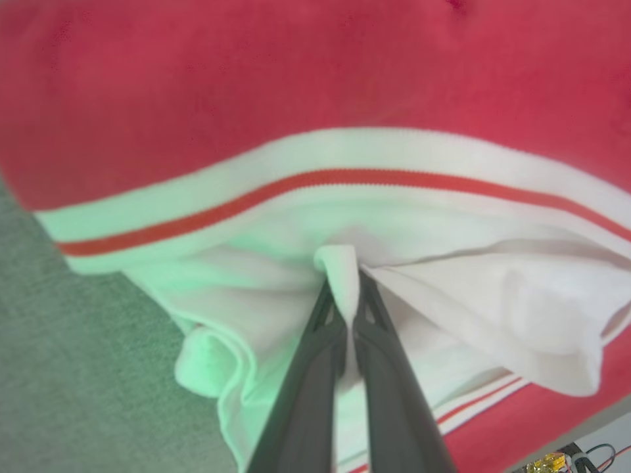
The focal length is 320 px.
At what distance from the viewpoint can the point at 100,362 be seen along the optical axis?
9.5cm

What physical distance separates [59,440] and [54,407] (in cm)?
1.4

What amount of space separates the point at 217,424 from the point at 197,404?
0.011 metres

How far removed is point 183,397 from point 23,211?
0.066 m

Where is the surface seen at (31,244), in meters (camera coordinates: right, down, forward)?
(-0.067, 0.002, 0.083)

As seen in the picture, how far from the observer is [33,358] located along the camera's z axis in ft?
0.300

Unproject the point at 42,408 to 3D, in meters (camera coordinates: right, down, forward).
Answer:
(-0.079, 0.050, 0.097)

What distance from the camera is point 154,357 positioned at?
0.097 meters

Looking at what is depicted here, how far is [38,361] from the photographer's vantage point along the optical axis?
92 millimetres

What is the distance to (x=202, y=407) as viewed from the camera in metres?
0.106

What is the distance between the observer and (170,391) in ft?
0.333

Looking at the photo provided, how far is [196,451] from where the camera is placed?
0.366 feet

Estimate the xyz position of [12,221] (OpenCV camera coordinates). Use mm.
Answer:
(-70, -4, 81)

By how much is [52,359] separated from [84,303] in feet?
0.066

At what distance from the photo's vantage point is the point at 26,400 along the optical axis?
0.312 feet

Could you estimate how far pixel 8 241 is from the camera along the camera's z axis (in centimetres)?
8.2
